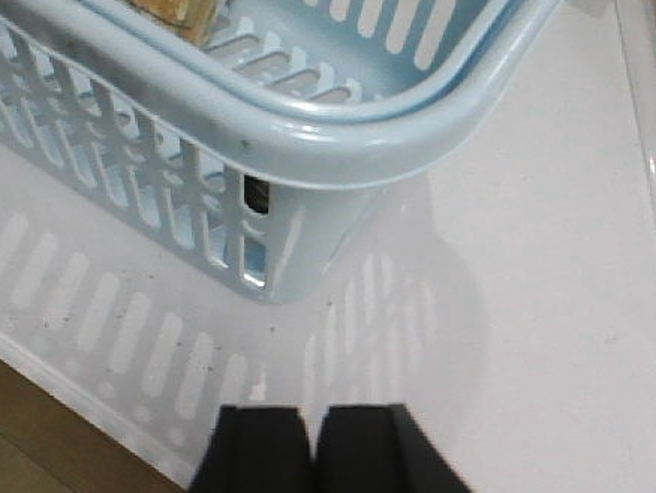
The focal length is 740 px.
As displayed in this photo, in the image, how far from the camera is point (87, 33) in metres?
0.202

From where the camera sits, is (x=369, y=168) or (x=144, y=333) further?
(x=144, y=333)

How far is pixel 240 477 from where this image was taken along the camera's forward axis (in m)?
0.093

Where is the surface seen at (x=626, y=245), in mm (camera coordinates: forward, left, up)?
(427, -169, 1)

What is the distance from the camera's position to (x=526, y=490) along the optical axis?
0.350 m

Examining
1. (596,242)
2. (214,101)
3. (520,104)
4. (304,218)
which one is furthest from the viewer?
(520,104)

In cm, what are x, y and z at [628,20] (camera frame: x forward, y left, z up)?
(51.4, -20.2, 15.2)

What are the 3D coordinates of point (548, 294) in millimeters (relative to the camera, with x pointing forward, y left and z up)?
(403, -119, -26)

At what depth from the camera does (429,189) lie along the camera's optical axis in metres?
0.424

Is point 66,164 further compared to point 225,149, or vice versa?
point 66,164

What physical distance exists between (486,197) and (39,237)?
24.5 centimetres

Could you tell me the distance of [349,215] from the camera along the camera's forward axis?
291 mm

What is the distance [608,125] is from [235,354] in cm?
27.5

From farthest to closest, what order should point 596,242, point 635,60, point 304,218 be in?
point 635,60, point 596,242, point 304,218

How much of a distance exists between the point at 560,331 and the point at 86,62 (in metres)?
0.282

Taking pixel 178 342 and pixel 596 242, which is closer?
pixel 178 342

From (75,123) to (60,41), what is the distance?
0.351ft

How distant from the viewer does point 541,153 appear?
45.0cm

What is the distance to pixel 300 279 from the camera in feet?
1.111

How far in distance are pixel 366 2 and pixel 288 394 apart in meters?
0.233

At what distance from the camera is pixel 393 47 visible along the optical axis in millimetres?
432

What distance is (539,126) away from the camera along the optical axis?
0.460 meters

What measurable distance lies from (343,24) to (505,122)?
114 mm
